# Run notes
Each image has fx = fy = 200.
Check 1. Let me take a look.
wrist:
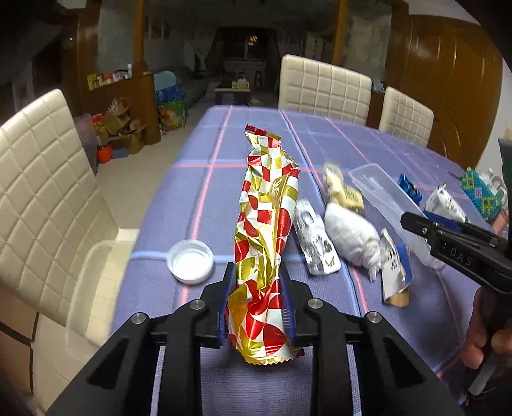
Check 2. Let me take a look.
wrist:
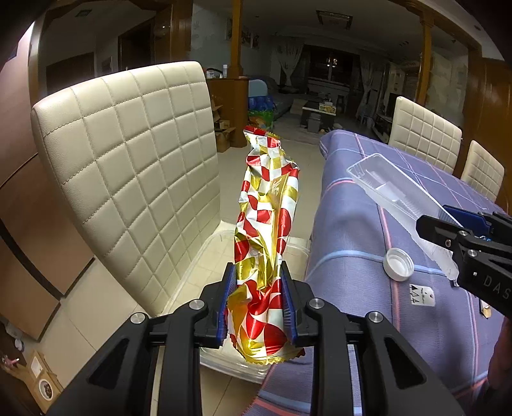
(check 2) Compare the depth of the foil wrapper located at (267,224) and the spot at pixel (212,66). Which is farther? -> The spot at pixel (212,66)
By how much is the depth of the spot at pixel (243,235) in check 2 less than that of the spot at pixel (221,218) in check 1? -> 8.2 centimetres
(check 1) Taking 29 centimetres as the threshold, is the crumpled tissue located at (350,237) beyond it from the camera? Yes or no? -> No
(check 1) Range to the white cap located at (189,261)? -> 16.4 centimetres
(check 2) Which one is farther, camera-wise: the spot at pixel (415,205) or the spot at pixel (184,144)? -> The spot at pixel (184,144)
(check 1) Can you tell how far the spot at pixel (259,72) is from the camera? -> 460.1 centimetres
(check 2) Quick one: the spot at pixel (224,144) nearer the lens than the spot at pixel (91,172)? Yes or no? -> No
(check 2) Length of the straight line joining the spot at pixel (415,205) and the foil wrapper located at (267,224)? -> 15.6 centimetres
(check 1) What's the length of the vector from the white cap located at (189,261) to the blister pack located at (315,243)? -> 11.4 centimetres
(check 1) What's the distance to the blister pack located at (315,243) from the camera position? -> 17.2 centimetres
